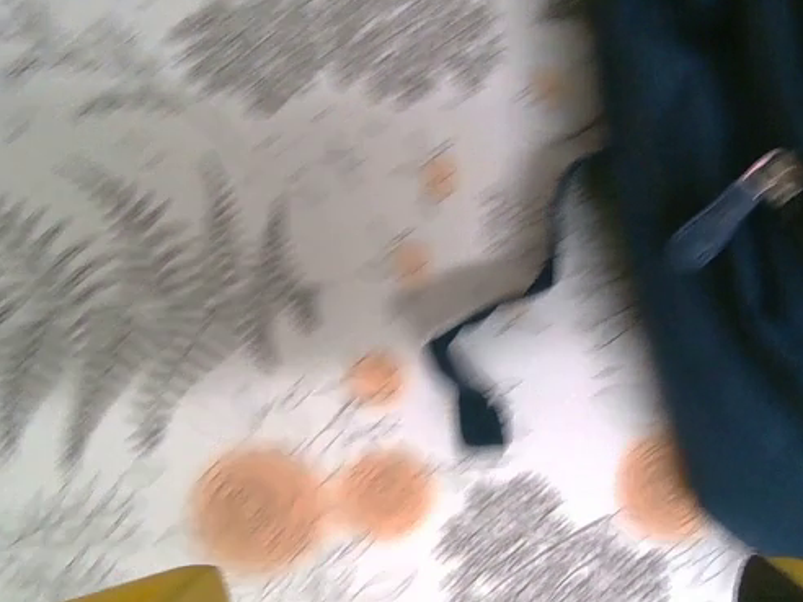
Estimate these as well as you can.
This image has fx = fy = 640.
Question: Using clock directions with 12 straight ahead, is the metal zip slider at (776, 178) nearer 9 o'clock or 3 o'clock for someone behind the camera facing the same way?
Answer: 3 o'clock

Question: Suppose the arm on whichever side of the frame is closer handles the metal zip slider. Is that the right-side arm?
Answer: yes

